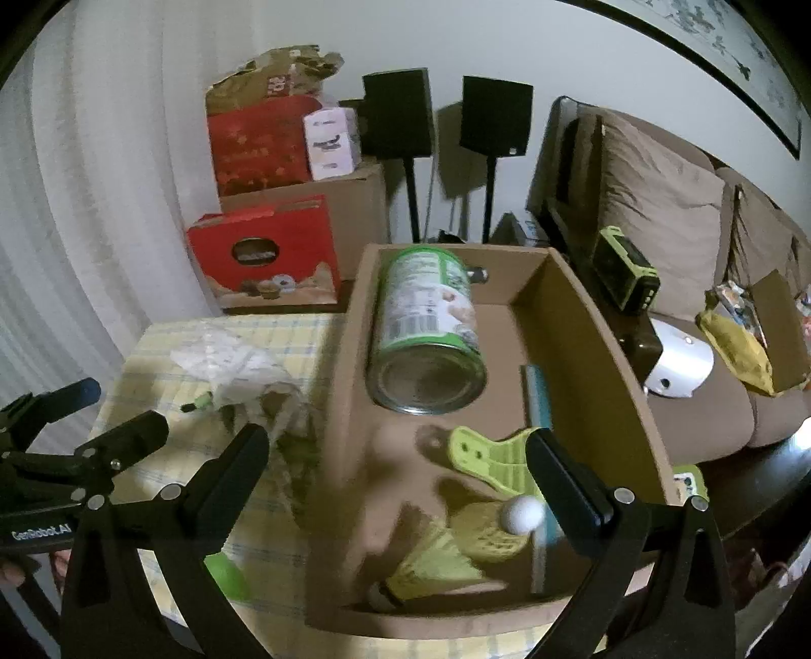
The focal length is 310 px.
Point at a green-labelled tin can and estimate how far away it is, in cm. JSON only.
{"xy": [426, 364], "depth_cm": 24.4}
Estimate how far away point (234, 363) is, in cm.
31.3
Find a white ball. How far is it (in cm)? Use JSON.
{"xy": [522, 513], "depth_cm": 14.9}
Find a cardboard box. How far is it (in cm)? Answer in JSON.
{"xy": [381, 465], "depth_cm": 25.5}
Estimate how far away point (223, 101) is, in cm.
45.7
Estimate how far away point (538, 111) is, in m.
0.71
